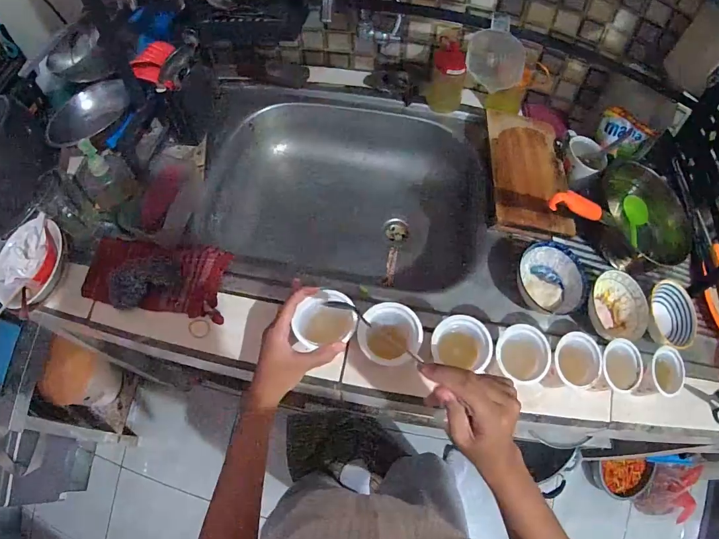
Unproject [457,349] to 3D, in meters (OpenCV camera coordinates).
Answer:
(0.121, 0.097, 0.485)

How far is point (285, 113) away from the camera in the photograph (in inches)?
31.25

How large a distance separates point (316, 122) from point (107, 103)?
42.5cm

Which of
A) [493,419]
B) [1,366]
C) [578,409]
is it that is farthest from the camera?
[1,366]

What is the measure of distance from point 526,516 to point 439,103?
2.232 feet

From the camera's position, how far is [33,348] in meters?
0.695

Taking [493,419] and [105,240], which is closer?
[493,419]

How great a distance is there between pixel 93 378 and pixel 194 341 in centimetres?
84.5

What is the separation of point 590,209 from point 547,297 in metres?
0.157

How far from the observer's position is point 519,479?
32.2 centimetres

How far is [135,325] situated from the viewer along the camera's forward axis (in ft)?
1.718

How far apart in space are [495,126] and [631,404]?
19.41 inches

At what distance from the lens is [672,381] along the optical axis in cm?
44.0

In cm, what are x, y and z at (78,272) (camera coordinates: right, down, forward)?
(-46.9, -0.4, 56.6)

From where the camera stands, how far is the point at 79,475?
1029 millimetres

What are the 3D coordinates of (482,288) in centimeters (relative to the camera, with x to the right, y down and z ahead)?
(18.1, 2.5, 58.1)

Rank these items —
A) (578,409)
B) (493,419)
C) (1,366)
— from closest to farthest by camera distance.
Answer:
(493,419), (578,409), (1,366)

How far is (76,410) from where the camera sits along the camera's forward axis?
1.055 m

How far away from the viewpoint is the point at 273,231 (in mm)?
764

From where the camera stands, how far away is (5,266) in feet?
1.501

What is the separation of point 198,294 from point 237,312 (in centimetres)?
6.2
